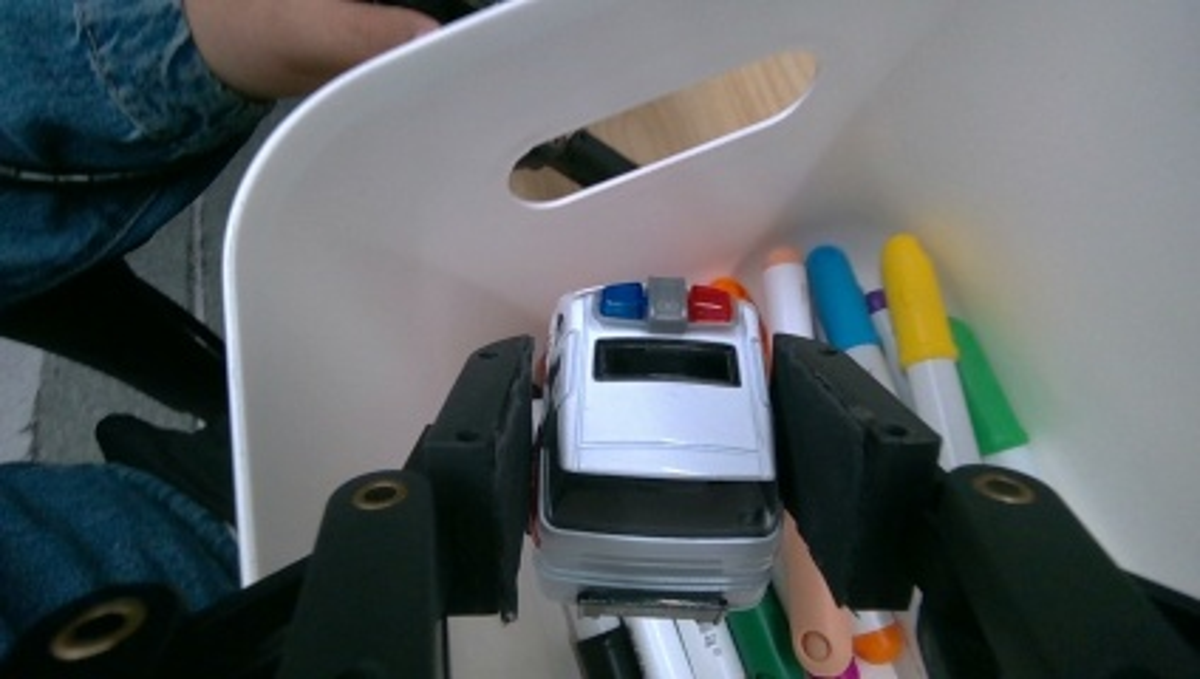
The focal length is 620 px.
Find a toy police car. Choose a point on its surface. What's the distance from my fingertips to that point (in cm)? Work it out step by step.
Where the fingertips would meet: pixel (647, 375), depth ~ 11.2 cm
Toy police car: pixel (655, 499), depth ~ 8.7 cm
Ahead = object depth - fingertip depth = 8.7 - 11.2 = -2.5 cm
Right of the fingertips ~ -0.1 cm
Down from the fingertips ~ 1.6 cm
Total distance = sqrt(ahead**2 + right**2 + down**2) = sqrt((-2.5)**2 + (-0.1)**2 + 1.6**2) = 3.0 cm
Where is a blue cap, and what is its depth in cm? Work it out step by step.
Position in the image: (839, 301)
Edge pixels: (820, 247), (854, 346)
Apparent size = sqrt((854 - 820)**2 + (346 - 247)**2) = 105 px
Actual size ~ 3.6 cm
Distance = focal length * actual size / apparent size = 620 * 3.6 / 105 = 21.3 cm
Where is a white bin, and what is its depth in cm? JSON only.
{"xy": [994, 123], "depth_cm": 15.2}
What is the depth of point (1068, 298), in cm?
16.4
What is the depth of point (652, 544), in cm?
8.5
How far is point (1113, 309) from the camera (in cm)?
15.2
